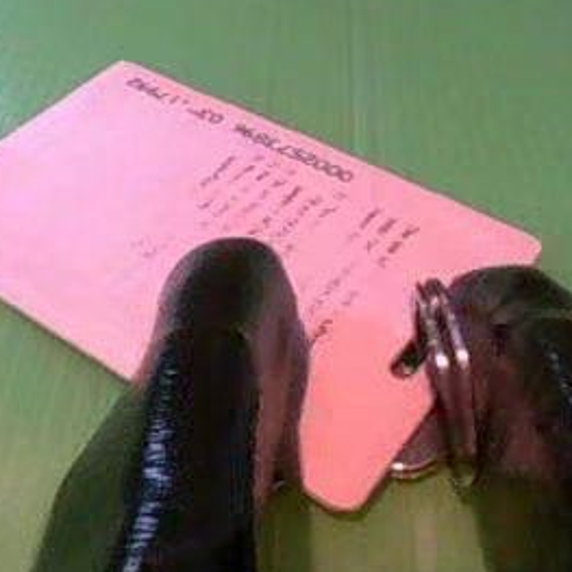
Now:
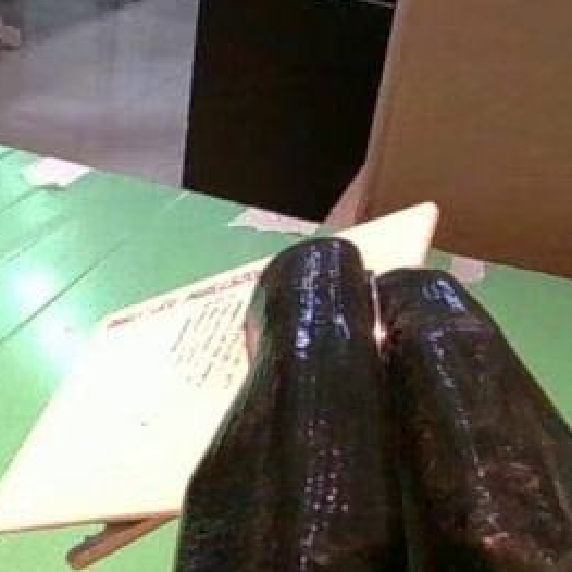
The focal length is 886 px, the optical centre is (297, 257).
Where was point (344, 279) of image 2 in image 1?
on the gripper
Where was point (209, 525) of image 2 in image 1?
on the gripper
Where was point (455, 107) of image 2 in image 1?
out of view
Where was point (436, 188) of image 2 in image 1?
out of view
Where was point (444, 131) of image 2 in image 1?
out of view
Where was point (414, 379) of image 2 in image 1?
on the gripper
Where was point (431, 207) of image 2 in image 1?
moved
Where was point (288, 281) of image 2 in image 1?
on the gripper
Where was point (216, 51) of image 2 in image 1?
out of view
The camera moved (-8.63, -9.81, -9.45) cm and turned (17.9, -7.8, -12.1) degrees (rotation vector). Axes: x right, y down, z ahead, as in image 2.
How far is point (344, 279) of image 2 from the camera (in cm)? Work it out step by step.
In image 1: it moves with the camera, so can't triangulate
Depth by eye ~ 8.7 cm
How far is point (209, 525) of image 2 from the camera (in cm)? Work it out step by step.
In image 1: it moves with the camera, so can't triangulate
Depth by eye ~ 6.3 cm
